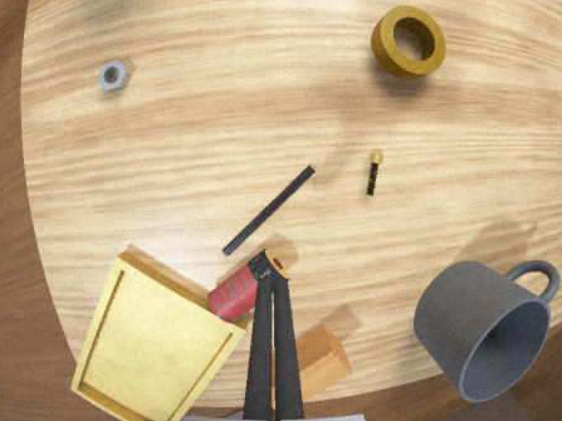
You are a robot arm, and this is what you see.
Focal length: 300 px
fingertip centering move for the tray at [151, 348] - 9.6 cm left and 9.5 cm down
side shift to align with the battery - 1.7 cm left
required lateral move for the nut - left
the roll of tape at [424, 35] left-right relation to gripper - right
